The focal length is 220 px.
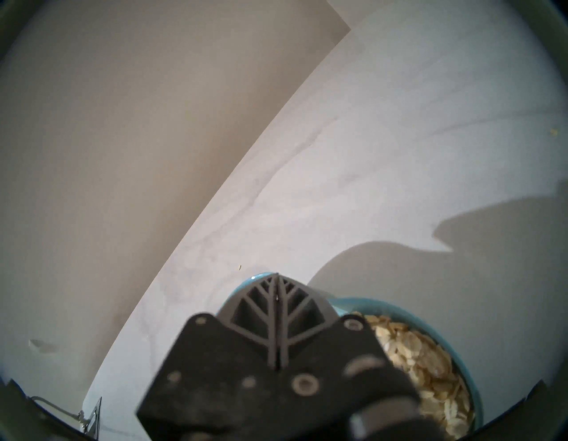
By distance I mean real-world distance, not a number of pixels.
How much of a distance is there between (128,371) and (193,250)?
352mm

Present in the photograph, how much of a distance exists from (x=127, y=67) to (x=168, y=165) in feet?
1.192

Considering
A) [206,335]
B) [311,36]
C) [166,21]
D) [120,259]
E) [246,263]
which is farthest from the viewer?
[120,259]

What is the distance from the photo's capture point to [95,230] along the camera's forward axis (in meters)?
0.740

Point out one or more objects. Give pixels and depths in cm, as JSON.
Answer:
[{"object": "cereal", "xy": [415, 347], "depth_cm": 7.4}]

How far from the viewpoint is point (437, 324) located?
0.343 ft

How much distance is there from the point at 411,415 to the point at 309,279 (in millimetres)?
161

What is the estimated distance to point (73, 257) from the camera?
2.420 feet

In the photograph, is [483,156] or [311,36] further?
[311,36]

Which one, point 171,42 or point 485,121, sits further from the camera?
point 171,42

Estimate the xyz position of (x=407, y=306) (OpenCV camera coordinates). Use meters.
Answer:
(0.077, 0.054, 0.123)

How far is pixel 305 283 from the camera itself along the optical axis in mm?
199

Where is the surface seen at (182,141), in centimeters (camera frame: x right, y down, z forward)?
(-35.2, -27.6, 74.8)

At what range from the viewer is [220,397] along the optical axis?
0.042 meters

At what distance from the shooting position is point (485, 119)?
0.140m

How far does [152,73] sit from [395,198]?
2.750ft

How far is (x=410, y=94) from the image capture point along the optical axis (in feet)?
0.759

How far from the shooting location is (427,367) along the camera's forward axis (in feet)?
0.219
